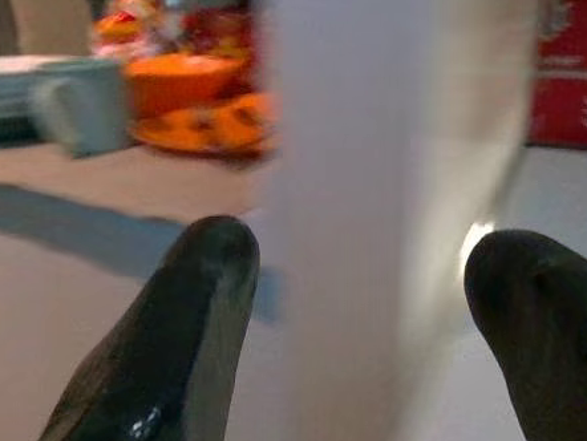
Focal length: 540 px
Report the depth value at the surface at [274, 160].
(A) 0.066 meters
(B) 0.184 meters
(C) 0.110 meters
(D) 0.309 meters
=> D
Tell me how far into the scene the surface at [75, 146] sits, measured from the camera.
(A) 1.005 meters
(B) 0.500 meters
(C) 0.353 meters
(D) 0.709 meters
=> B
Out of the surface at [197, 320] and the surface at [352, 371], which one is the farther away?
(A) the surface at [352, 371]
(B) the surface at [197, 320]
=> A
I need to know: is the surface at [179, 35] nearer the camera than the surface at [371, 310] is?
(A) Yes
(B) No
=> B
